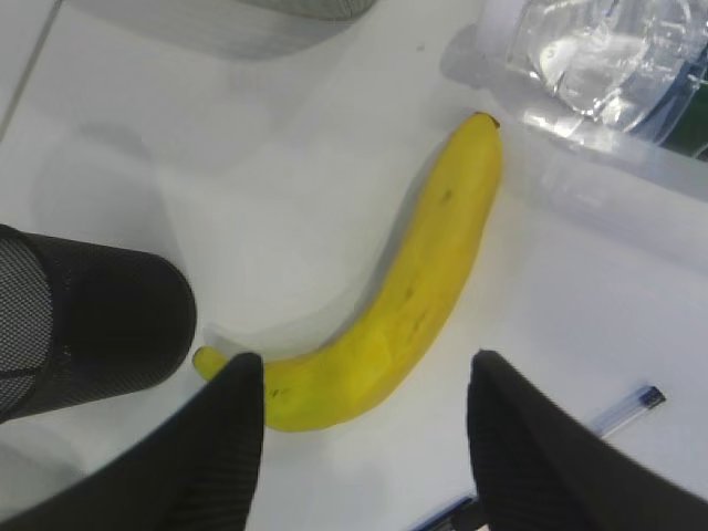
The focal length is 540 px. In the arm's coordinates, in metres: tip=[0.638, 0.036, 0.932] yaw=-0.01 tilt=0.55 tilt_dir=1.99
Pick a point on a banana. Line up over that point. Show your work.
Banana: at (426, 288)
Going straight down, the gripper lands at: (439, 351)
Offset right in the image ~ -0.001 m
Offset up in the image ~ 0.029 m
Image right, in the arm's axes = (cos(yaw), sin(yaw)) = (cos(-0.01), sin(-0.01)) = (1.000, -0.010)
Image up, in the arm's axes = (-sin(yaw), cos(yaw)) = (0.010, 1.000)
Move = offset right * image right + offset up * image up = -0.001 * (1.000, -0.010) + 0.029 * (0.010, 1.000) = (-0.001, 0.029) m
Target = tip + move = (0.638, 0.036) + (-0.001, 0.029) = (0.637, 0.065) m
Distance to move = sqrt((-0.001)**2 + 0.029**2) = 0.029 m
Already lined up (within 0.02 m)? 0.029 >= 0.02, so no
